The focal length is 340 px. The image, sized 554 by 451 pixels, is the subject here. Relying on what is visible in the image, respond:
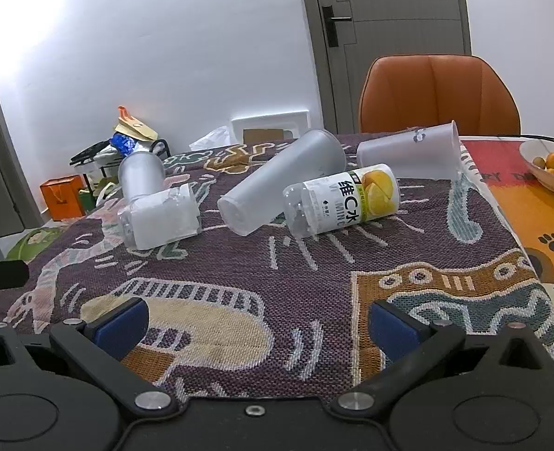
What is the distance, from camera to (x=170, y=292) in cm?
34.0

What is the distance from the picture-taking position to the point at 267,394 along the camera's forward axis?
22.4cm

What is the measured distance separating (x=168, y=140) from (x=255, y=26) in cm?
88.4

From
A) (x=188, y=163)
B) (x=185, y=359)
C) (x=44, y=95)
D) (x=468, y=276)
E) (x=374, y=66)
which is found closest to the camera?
(x=185, y=359)

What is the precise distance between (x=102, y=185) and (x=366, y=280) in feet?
7.263

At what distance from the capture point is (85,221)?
523 mm

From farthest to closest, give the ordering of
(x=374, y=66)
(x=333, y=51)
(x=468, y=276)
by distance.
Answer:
1. (x=333, y=51)
2. (x=374, y=66)
3. (x=468, y=276)

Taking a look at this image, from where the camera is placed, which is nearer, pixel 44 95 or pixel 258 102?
pixel 258 102

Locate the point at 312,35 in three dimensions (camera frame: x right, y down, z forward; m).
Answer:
(0.198, -0.973, 1.586)

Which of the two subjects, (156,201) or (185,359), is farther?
(156,201)

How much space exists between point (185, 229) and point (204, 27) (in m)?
1.680

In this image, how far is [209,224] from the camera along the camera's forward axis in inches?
17.86

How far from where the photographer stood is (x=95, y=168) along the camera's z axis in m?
2.032

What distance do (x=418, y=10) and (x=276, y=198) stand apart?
1616 millimetres

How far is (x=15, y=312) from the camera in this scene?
329 millimetres

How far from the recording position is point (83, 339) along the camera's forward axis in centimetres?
7.5

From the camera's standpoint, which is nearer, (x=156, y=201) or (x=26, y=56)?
(x=156, y=201)

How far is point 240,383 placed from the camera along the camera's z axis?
235mm

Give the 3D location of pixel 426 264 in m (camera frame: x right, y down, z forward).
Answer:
(0.139, 0.036, 0.299)

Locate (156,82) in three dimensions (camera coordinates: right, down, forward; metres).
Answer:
(-0.714, -0.856, 1.861)

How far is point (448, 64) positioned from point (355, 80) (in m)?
0.923

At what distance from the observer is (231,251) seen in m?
0.390

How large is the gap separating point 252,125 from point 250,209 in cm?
159.0
